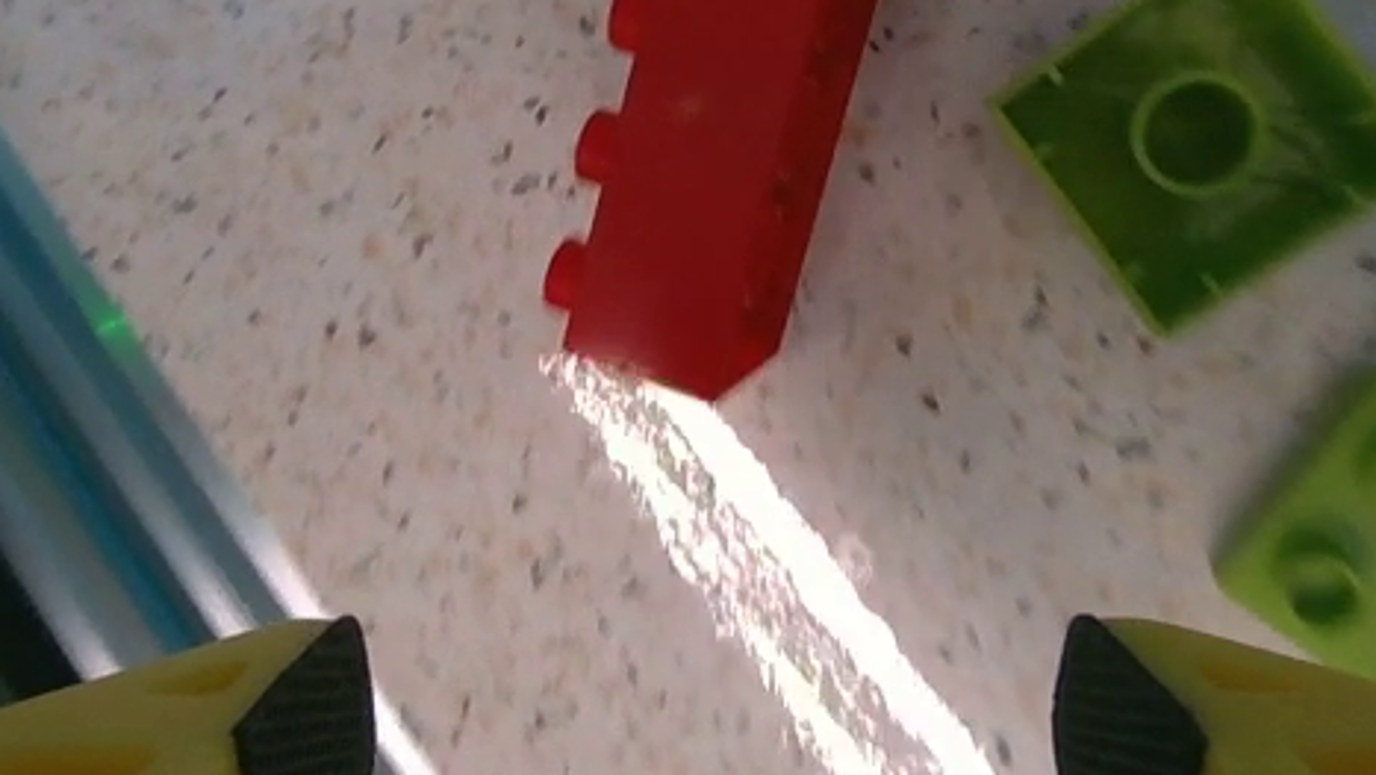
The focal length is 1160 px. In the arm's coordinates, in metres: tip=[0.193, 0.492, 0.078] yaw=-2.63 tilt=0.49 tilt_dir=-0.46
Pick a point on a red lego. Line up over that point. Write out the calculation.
Red lego: at (741, 30)
Spot straight below the gripper: (852, 473)
Gap right in the image ≈ -0.006 m
Gap up in the image ≈ 0.056 m
Image right, in the arm's axes = (cos(yaw), sin(yaw)) = (cos(-2.63), sin(-2.63)) = (-0.872, -0.490)
Image up, in the arm's axes = (-sin(yaw), cos(yaw)) = (0.490, -0.872)
Move = gap right · image right + gap up · image up = -0.006 · (-0.872, -0.490) + 0.056 · (0.490, -0.872) = (0.033, -0.046) m
New position = tip + move = (0.193, 0.492) + (0.033, -0.046) = (0.226, 0.446) m
Length of the move = √(0.033² + (-0.046)²) = 0.057 m
Lined up to begin with (within 0.02 m)? 0.057 ≥ 0.02, so no
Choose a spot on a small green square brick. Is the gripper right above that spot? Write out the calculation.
Small green square brick: at (1212, 131)
Spot straight below the gripper: (852, 473)
Gap right in the image ≈ 0.042 m
Gap up in the image ≈ 0.044 m
Image right, in the arm's axes = (cos(yaw), sin(yaw)) = (cos(-2.63), sin(-2.63)) = (-0.872, -0.490)
Image up, in the arm's axes = (-sin(yaw), cos(yaw)) = (0.490, -0.872)
Move = gap right · image right + gap up · image up = 0.042 · (-0.872, -0.490) + 0.044 · (0.490, -0.872) = (-0.015, -0.059) m
New position = tip + move = (0.193, 0.492) + (-0.015, -0.059) = (0.178, 0.433) m
Length of the move = √((-0.015)² + (-0.059)²) = 0.061 m
Lined up (within 0.02 m)? 0.061 ≥ 0.02, so no
